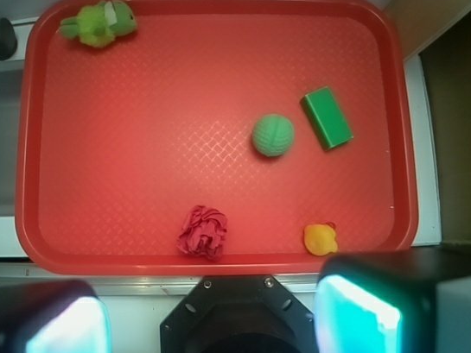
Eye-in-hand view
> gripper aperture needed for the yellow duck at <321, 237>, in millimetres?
Roughly 34 millimetres
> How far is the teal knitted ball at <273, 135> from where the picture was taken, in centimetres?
Roughly 28.2 centimetres
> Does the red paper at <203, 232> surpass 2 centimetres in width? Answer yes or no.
Yes
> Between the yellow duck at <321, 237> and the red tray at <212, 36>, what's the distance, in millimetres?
Roughly 251 millimetres
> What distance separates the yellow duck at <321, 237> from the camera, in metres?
Roughly 0.285 metres
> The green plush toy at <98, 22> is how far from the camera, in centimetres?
Roughly 29.3 centimetres
